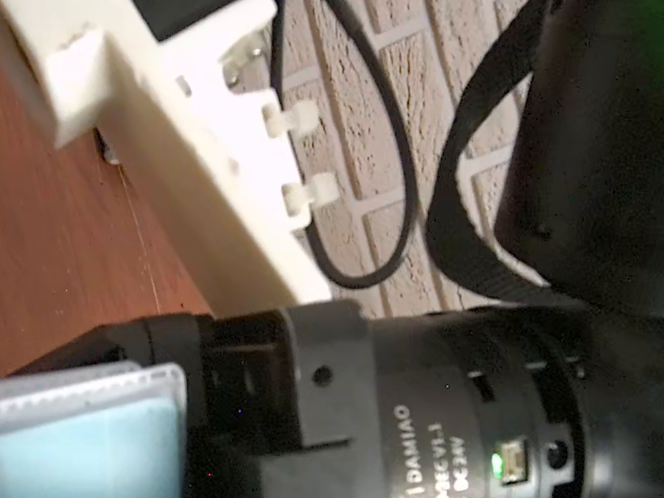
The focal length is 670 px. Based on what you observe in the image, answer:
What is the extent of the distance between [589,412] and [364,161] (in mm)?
516

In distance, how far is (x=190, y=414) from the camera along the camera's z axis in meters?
0.11

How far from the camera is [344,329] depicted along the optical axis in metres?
0.09

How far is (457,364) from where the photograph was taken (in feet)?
0.43

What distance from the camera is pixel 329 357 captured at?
0.09 meters

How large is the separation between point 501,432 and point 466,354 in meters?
0.01

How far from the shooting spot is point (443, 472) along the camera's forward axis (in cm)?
12.0

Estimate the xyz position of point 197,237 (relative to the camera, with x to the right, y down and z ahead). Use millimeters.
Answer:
(-26, -2, 128)

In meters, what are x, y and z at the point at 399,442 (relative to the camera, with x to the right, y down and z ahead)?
(0.011, 0.032, 0.118)

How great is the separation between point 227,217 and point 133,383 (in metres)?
0.04

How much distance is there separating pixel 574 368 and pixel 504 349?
0.046ft

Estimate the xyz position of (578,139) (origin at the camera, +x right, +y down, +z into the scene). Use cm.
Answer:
(4.1, -1.6, 13.6)

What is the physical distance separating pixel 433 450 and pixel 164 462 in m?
0.05

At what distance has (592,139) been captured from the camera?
0.13 metres

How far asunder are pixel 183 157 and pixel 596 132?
7.1 centimetres

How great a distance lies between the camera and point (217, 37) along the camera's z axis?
128mm

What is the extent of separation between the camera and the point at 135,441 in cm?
8.8

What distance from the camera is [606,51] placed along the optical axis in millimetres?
132
